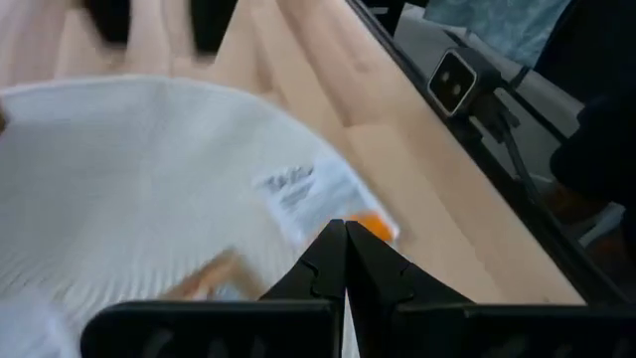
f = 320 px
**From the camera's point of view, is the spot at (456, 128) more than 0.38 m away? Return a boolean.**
False

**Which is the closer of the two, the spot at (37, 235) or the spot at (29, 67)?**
That's the spot at (37, 235).

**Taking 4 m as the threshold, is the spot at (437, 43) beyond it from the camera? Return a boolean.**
False

